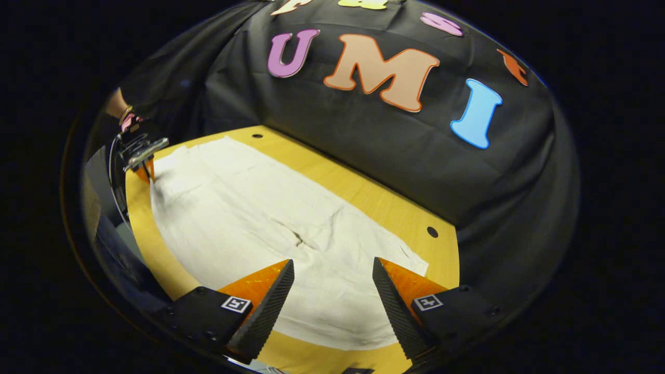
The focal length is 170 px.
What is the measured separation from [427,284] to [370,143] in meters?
0.585

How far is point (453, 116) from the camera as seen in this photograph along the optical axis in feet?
1.353

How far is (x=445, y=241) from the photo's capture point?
0.471 metres

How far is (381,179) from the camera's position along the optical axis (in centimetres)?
66.2

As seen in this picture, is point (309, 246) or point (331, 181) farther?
point (331, 181)

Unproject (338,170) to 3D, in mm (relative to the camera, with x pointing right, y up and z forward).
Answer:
(24, 96, 670)

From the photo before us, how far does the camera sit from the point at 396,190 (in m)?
0.653

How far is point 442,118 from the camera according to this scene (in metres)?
0.435

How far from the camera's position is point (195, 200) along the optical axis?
31.0 centimetres

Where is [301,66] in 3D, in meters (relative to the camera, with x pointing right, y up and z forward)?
(-0.125, 0.573, 0.484)

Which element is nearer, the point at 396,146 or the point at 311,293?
the point at 311,293

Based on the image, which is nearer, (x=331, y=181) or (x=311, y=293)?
(x=311, y=293)

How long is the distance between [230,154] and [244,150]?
0.200ft

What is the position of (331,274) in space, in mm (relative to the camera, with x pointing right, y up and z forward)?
(-2, -183, 289)

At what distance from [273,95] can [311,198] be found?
23.43 inches

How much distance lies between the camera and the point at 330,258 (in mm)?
317

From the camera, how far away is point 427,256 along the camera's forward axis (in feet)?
1.275

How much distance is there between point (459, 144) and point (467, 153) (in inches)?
1.97

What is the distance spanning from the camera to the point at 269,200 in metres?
0.390

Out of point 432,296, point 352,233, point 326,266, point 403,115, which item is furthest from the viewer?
point 403,115

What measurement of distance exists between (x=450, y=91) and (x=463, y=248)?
2.649ft

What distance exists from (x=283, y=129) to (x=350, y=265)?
2.311 ft

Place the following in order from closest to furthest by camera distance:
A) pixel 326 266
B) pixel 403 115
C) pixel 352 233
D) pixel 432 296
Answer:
pixel 432 296 < pixel 326 266 < pixel 352 233 < pixel 403 115
